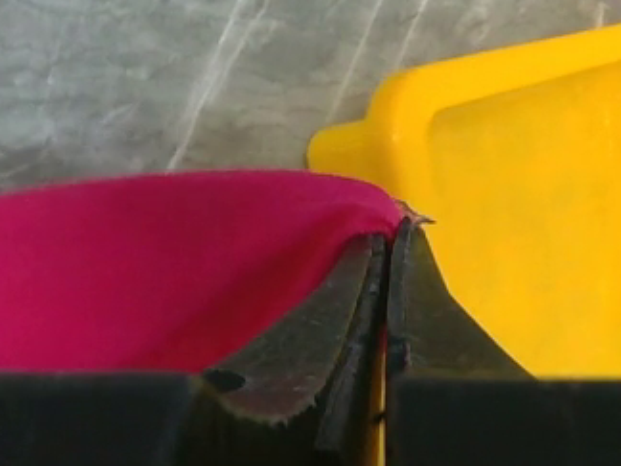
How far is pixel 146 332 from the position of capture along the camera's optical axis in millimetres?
183

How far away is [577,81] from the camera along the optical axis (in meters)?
0.310

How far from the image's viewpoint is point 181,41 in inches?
8.43

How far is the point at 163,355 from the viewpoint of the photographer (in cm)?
18.3

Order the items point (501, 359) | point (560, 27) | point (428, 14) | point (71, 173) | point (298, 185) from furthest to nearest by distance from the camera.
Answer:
point (560, 27) > point (428, 14) > point (71, 173) > point (298, 185) > point (501, 359)

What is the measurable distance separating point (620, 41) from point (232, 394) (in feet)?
0.674

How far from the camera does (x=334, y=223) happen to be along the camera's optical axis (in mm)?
163

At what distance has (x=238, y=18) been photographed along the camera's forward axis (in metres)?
0.224

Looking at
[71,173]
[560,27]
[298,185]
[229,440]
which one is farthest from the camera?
[560,27]

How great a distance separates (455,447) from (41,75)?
0.184 meters

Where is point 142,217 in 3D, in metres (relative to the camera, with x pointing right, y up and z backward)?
(-0.038, 0.004, -0.183)

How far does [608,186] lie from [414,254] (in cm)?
23.3

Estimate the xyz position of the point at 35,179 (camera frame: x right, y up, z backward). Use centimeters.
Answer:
(-6.7, 1.4, -19.6)

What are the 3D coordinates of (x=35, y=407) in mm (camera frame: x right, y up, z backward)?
(-12, -8, -36)

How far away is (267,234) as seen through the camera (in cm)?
17.3

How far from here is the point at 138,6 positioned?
0.207 m

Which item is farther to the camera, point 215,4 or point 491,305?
point 491,305

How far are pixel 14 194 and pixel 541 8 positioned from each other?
8.65 inches

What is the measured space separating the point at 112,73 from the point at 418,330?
0.140 meters

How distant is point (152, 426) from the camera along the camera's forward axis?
3.5 centimetres

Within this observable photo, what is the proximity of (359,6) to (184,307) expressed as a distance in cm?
12.2

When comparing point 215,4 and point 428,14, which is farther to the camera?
point 428,14
